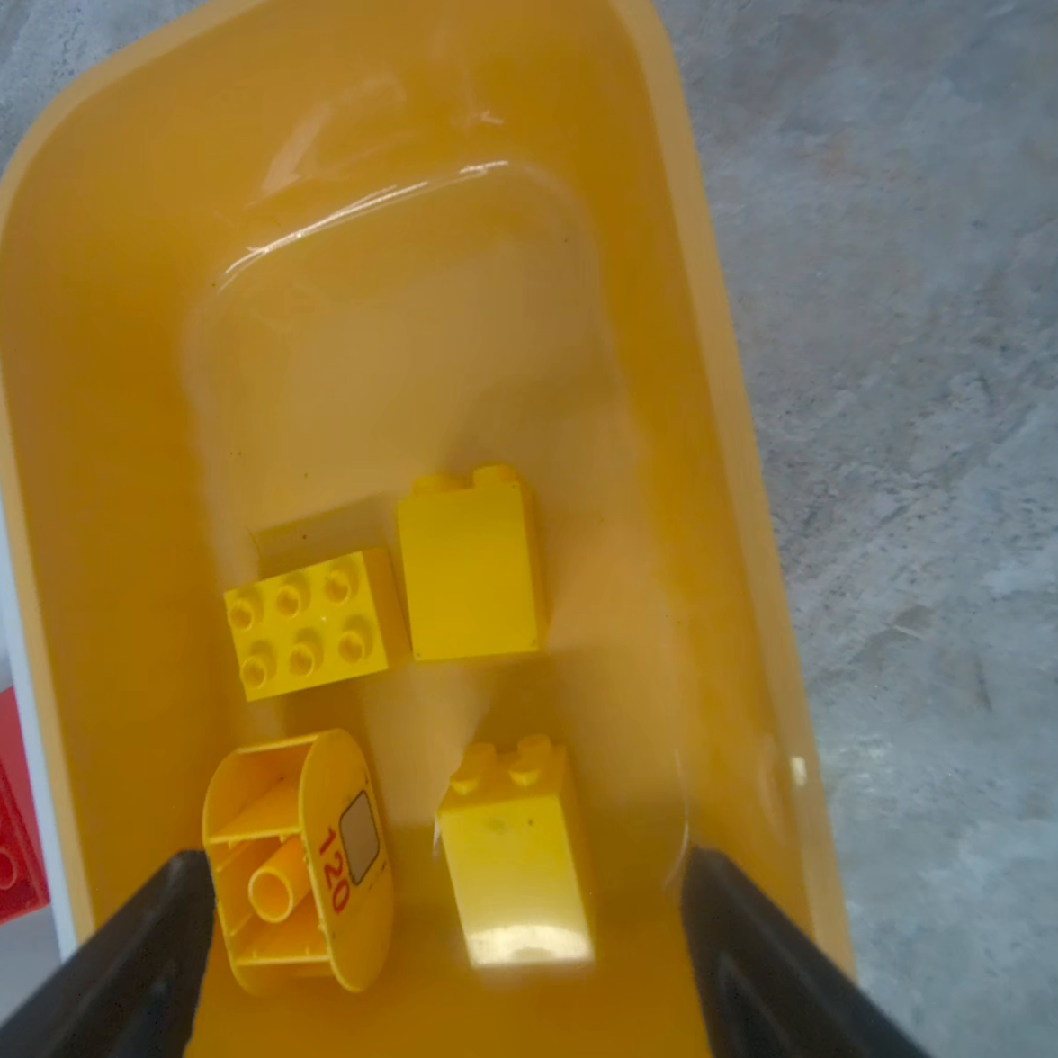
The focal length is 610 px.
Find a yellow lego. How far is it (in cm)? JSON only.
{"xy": [507, 811], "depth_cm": 14.7}
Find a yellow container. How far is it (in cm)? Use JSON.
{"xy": [352, 241], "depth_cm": 18.7}
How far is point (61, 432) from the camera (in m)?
0.16
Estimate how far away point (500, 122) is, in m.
0.16
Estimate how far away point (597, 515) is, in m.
0.17
